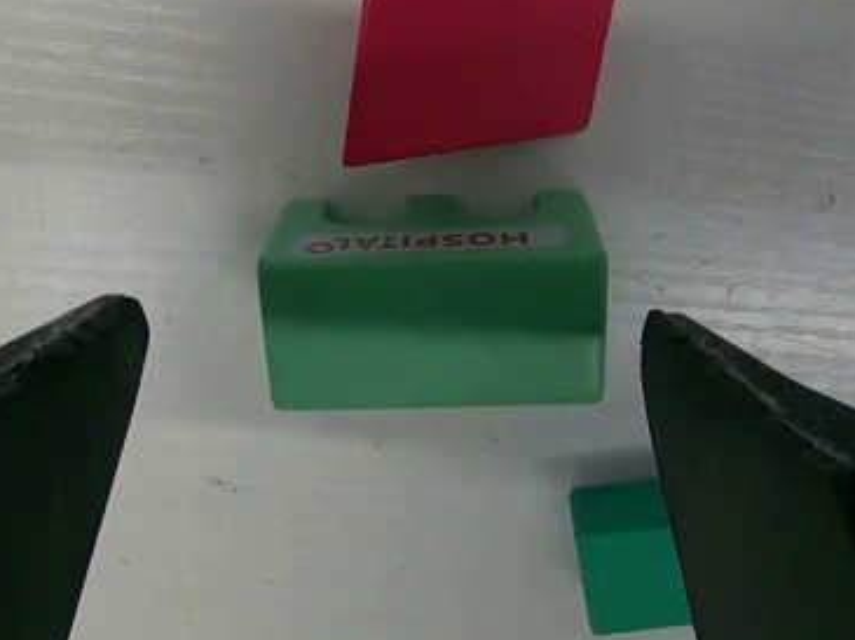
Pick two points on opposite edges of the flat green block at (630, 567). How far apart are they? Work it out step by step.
Physical size ≈ 3.2 cm
Opposite edges: (616, 484), (641, 630)
Size in pixels = √((641 - 616)² + (630 - 484)²) = 148 px
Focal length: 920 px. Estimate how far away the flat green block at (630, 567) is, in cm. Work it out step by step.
Distance = focal length · physical size / size in pixels = 920 · 3.2 / 148 = 19.9 cm
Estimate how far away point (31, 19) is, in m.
0.170
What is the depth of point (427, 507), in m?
0.207
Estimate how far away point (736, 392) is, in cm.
10.4
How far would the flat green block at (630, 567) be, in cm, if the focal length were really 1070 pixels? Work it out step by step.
Distance = focal length · physical size / size in pixels = 1070 · 3.2 / 148 = 23.1 cm
